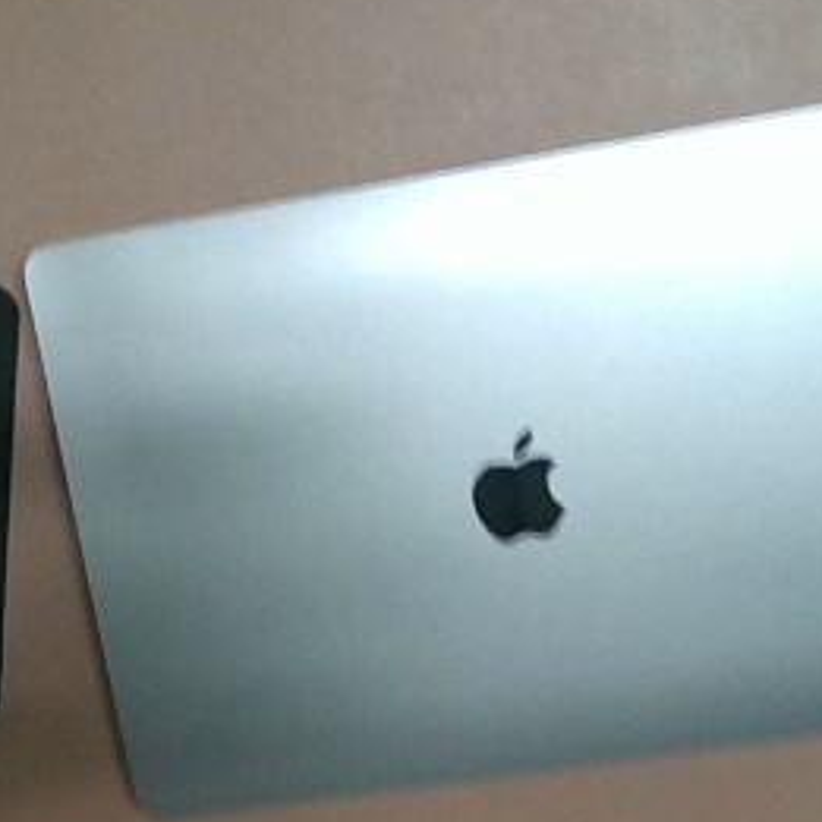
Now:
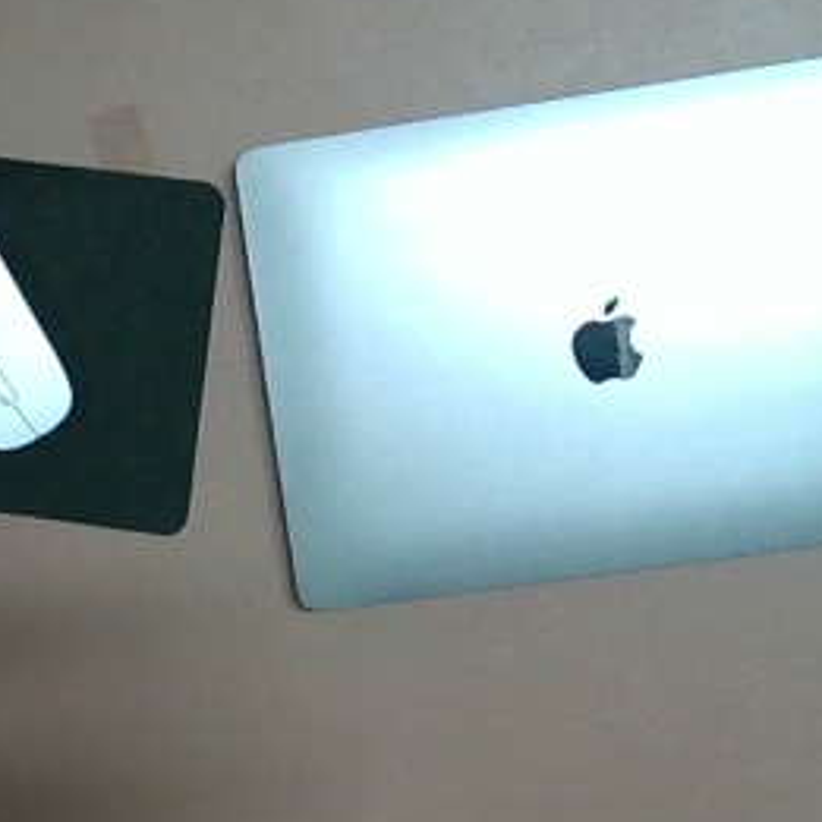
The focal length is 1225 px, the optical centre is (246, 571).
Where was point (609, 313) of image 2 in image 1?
[520, 452]
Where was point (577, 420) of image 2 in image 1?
[483, 588]
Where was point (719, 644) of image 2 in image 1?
out of view
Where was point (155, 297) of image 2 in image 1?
out of view
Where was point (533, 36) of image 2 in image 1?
[415, 84]
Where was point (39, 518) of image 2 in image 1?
out of view
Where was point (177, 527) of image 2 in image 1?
out of view
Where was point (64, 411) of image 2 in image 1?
out of view
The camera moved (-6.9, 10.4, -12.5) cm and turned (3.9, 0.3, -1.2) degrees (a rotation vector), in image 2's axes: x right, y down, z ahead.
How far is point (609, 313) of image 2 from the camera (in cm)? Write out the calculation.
Match in image 1: (520, 452)
Lens distortion: small
With the camera's turn undone = (520, 452) rotated by (-3.9, -0.3, 1.2) degrees = (514, 541)
Shift in y = 541 − 313 = 228 px
Pixels from centre = 541 − 571 = -30 px
Depth = (focal length × move down − pixels from centre × move ahead) / shift = (1225 × 10.4 − (-30) × (-12.5)) / 228 = (12740 − 375) / 228 = 12365 / 228 = 54.2 cm
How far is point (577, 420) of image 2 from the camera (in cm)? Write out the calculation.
Match in image 1: (483, 588)
Lens distortion: small
With the camera's turn undone = (483, 588) rotated by (-3.9, -0.3, 1.2) degrees = (476, 676)
Shift in y = 676 − 420 = 256 px
Pixels from centre = 676 − 571 = 105 px
Depth = (focal length × move down − pixels from centre × move ahead) / shift = (1225 × 10.4 − 105 × (-12.5)) / 256 = (12740 − (-1312.5)) / 256 = 14052.5 / 256 = 54.9 cm
